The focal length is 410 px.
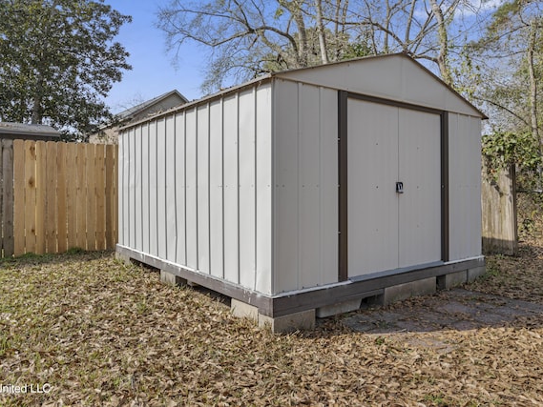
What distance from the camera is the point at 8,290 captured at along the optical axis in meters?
4.52

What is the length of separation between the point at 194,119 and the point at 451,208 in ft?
10.5

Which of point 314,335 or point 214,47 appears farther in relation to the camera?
point 214,47

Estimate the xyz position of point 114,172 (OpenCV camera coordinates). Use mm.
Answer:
(-2814, -545, 7378)

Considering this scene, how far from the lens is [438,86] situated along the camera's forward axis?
4771mm

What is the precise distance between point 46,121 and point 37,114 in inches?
16.0

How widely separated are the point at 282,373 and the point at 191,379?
0.59 m

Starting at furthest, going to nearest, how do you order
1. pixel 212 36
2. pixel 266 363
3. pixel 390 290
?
pixel 212 36
pixel 390 290
pixel 266 363

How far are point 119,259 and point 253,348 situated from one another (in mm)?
3897

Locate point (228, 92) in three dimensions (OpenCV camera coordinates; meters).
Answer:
(-0.40, -1.02, 3.80)

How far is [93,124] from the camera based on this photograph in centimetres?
1737

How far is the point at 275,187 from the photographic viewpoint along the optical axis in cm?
332

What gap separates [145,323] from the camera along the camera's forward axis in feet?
11.8

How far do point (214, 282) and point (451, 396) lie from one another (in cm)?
229

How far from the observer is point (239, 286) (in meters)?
3.67

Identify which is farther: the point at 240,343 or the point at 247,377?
the point at 240,343

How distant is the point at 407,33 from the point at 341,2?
2.25m

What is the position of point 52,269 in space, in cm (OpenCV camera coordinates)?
(-299, 90, 565)

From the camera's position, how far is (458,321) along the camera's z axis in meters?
3.78

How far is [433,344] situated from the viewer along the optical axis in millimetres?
3229

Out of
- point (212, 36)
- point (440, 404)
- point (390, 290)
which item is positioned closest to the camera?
point (440, 404)

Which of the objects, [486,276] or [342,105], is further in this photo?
[486,276]

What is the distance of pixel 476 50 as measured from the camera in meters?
12.0
